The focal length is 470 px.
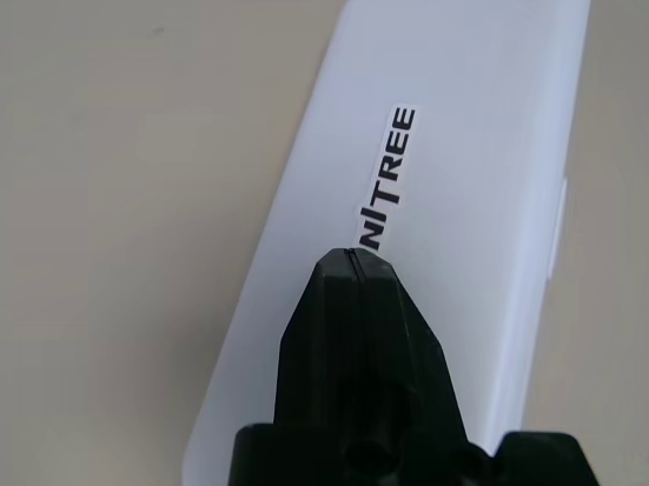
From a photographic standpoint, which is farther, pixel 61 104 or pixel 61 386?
pixel 61 104

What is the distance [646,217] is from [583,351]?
0.056 metres

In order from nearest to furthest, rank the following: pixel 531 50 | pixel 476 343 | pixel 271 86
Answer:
pixel 476 343, pixel 531 50, pixel 271 86

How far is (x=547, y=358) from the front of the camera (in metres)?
0.156

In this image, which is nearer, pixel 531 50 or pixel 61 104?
pixel 531 50

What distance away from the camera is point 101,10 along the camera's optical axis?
218 millimetres

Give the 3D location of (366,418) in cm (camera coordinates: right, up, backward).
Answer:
(0.7, -2.9, -7.6)

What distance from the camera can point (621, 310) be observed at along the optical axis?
159 millimetres

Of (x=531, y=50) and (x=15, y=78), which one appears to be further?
(x=15, y=78)

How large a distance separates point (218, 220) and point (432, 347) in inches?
4.51

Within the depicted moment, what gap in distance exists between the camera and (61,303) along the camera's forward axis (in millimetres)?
173

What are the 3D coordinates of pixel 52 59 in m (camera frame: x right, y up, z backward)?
(-0.125, 0.085, -0.210)

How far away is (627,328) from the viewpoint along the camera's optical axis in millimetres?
157

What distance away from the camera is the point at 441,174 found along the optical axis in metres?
0.147

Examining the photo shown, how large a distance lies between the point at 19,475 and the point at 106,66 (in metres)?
0.169

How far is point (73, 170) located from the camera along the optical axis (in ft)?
0.628

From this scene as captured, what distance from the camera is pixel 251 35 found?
20.7 cm

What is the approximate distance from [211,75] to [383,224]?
114 mm

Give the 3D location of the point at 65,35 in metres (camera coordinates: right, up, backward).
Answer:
(-0.121, 0.097, -0.214)

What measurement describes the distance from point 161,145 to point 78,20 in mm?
85

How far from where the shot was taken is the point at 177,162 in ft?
0.620

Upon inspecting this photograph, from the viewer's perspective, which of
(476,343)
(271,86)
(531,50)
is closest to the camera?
(476,343)
